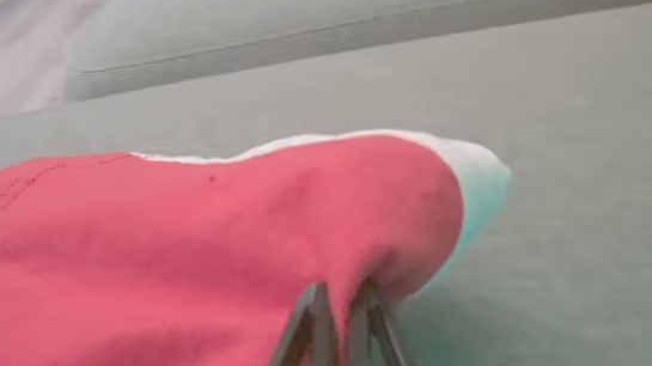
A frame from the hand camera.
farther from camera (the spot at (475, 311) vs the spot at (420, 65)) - The spot at (420, 65)
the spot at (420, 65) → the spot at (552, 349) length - 19.5 centimeters
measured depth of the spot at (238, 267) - 11.9 centimeters
